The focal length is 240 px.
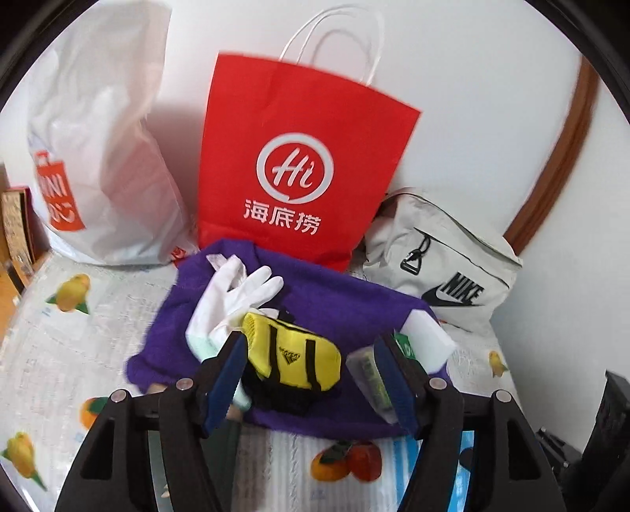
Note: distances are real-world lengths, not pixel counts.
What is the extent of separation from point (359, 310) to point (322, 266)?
86 millimetres

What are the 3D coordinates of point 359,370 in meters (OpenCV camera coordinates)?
(0.058, 0.116, 0.270)

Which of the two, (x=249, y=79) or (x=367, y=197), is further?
(x=367, y=197)

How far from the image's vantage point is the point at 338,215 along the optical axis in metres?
0.292

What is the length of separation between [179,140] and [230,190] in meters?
0.164

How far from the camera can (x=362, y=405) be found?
24.7cm

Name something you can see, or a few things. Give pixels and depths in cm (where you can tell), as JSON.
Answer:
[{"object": "yellow pouch", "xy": [291, 355], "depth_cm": 23.8}, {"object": "white plastic bag", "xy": [102, 158]}, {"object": "red paper bag", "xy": [303, 158], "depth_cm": 24.2}, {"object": "purple towel", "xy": [327, 299], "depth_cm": 34.4}, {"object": "white glove", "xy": [236, 292], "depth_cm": 26.2}]

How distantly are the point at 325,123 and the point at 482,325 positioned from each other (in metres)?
0.473

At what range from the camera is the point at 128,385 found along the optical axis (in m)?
0.176

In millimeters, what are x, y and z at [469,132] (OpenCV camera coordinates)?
(304, -271, 330)

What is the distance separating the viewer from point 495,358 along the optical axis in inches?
14.99

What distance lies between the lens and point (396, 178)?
40.1 centimetres

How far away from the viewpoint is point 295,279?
0.339 metres

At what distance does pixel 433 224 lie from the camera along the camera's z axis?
333 mm

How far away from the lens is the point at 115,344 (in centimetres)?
19.6

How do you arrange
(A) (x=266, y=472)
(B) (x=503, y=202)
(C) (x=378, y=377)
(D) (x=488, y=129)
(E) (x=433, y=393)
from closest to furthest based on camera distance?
(E) (x=433, y=393)
(A) (x=266, y=472)
(C) (x=378, y=377)
(D) (x=488, y=129)
(B) (x=503, y=202)

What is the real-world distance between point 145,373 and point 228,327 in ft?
0.287

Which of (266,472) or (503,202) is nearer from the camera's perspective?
(266,472)
